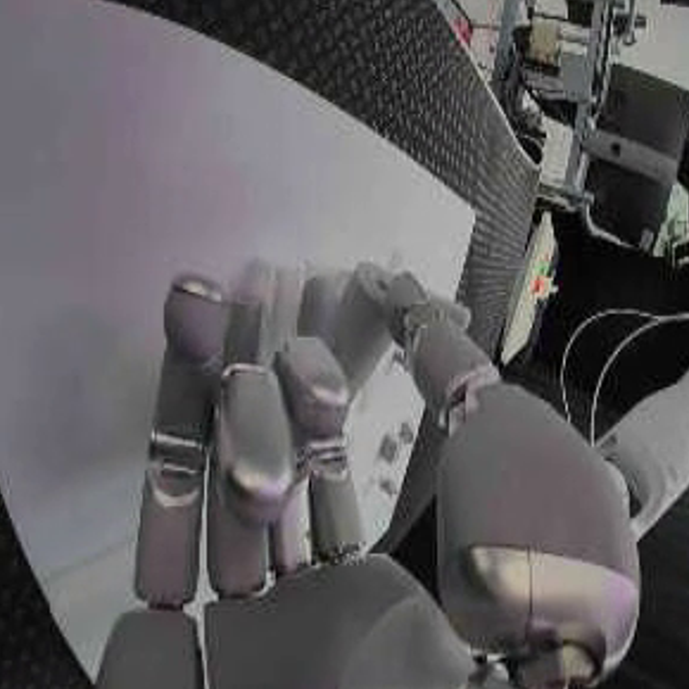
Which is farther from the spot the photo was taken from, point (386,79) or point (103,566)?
point (386,79)
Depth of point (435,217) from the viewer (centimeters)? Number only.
25.8
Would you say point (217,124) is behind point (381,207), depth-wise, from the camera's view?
no
